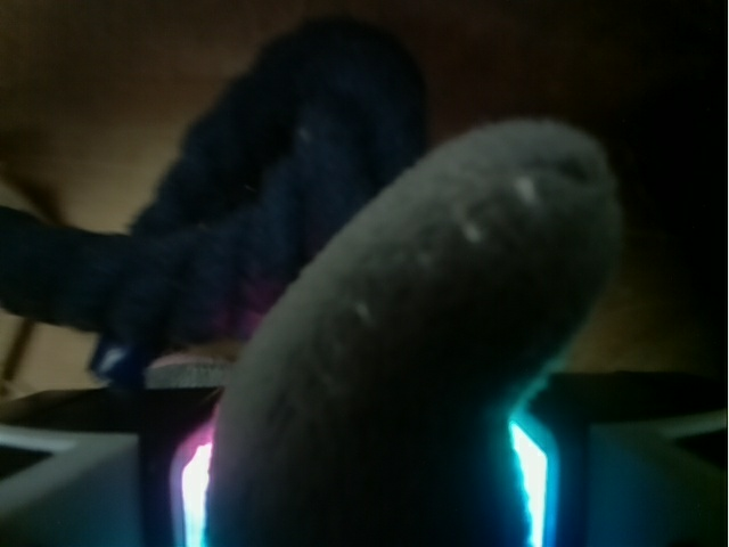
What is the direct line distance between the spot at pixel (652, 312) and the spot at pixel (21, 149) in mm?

151

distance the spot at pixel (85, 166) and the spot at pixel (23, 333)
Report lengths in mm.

46

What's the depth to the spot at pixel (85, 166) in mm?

89

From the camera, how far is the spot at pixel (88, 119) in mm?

85

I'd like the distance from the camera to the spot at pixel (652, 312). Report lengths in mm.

72

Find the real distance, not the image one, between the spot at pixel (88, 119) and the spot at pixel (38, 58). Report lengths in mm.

18

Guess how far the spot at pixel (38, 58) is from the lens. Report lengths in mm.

78

